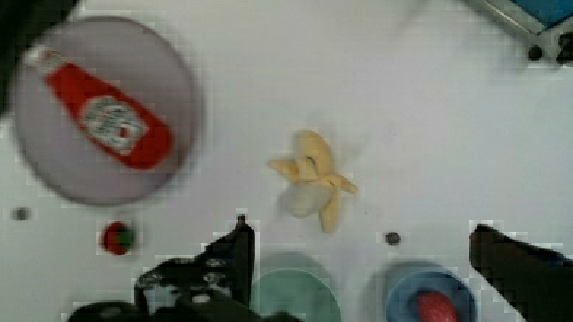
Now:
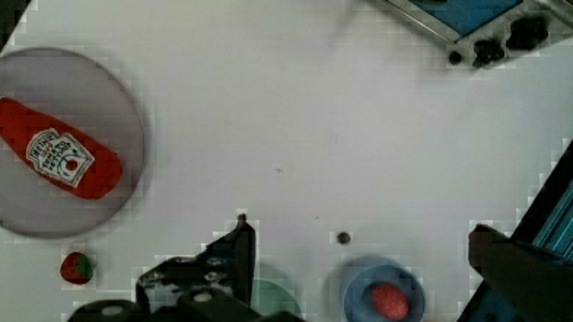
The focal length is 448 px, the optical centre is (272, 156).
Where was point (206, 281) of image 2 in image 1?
on the gripper
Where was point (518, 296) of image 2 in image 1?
on the gripper
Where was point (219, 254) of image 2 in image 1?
on the gripper
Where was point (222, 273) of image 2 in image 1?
on the gripper
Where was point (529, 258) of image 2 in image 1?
on the gripper
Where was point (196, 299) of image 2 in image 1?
on the gripper
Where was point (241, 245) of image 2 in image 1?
on the gripper
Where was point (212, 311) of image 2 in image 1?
on the gripper
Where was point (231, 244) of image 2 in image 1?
on the gripper
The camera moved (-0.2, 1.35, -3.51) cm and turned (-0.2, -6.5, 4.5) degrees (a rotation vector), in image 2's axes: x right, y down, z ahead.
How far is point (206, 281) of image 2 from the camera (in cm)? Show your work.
Same point in image 1: it moves with the camera, so can't triangulate
Estimated depth ≈ 11.5 cm
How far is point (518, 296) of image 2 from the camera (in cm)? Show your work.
Same point in image 1: it moves with the camera, so can't triangulate
Estimated depth ≈ 13.9 cm
